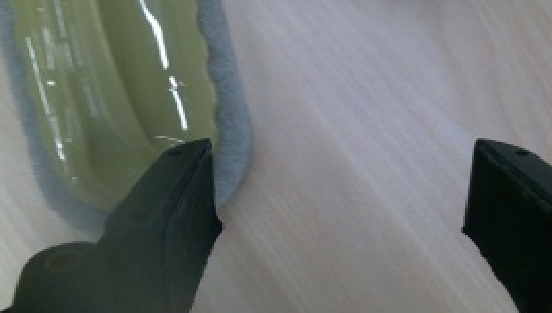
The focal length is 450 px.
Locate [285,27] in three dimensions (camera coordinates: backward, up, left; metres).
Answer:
(-0.183, 0.053, -0.004)

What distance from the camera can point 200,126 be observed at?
15.9 cm

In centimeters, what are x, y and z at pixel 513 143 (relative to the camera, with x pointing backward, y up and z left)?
(-18.4, 0.6, -10.1)

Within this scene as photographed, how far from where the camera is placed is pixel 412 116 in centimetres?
18.4

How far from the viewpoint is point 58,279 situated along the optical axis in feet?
0.216

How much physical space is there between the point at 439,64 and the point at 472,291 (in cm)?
9.7

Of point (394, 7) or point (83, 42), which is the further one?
point (394, 7)

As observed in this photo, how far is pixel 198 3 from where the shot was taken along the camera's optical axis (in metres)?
0.159

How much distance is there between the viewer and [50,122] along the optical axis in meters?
0.141

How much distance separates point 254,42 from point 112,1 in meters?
0.058

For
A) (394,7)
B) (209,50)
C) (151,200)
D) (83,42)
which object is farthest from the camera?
(394,7)

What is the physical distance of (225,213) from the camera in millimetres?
185

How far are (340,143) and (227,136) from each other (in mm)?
49

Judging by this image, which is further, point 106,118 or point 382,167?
point 382,167

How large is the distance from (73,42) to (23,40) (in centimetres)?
1.6

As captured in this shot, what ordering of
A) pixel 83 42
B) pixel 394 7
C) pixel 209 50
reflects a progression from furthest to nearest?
pixel 394 7 > pixel 209 50 > pixel 83 42

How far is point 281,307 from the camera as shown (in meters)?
0.186

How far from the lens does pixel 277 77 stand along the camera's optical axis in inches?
7.23

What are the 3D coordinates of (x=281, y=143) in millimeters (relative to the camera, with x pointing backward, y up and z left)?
(-184, 6, -2)

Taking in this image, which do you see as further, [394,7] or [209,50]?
[394,7]

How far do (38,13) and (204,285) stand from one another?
116 mm

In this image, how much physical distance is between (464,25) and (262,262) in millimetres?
130

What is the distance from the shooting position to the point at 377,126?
18.4 cm
